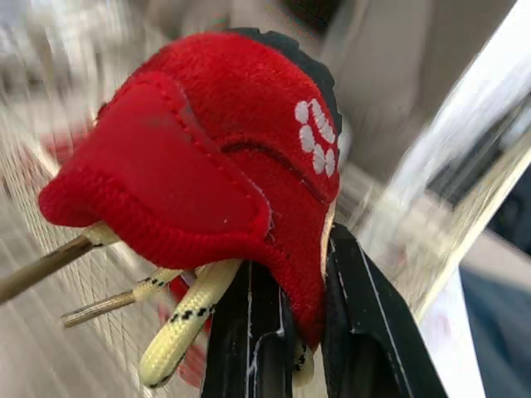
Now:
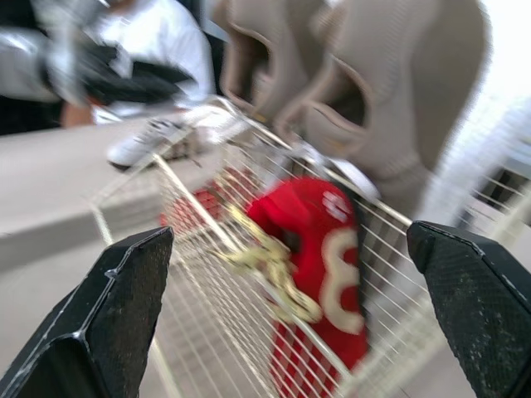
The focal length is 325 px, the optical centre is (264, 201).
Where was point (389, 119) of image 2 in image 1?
[376, 47]
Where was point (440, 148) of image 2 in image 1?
[437, 103]
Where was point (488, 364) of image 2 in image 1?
on the gripper
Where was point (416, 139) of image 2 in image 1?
[411, 85]
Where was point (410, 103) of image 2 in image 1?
[416, 20]
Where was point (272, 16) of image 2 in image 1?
out of view
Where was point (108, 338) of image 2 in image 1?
on the gripper
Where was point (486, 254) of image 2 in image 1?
on the gripper
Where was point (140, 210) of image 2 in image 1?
out of view
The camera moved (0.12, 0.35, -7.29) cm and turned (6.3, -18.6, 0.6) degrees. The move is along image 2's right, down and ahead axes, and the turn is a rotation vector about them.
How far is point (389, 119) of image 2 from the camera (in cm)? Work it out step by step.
Match in image 1: (376, 47)
Lens distortion: small
With the camera's turn undone = (376, 47) rotated by (-6.3, 18.6, -0.6) degrees = (503, 63)
Shift in x = 503 - 389 = 114 px
Pixels from centre = 503 - 264 = 239 px
Depth = (focal length * move right - pixels from centre * move ahead) / shift = (325 * 0.12 - 239 * (-7.29)) / 114 = (39 - (-1742.31)) / 114 = 1781.31 / 114 = 15.6 cm
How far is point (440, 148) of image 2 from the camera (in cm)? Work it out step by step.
Match in image 1: (437, 103)
Lens distortion: small
With the camera's turn undone = (437, 103) rotated by (-6.3, 18.6, -0.6) degrees = (597, 117)
Shift in x = 597 - 440 = 157 px
Pixels from centre = 597 - 264 = 333 px
Depth = (focal length * move right - pixels from centre * move ahead) / shift = (325 * 0.12 - 333 * (-7.29)) / 157 = (39 - (-2427.57)) / 157 = 2466.57 / 157 = 15.7 cm
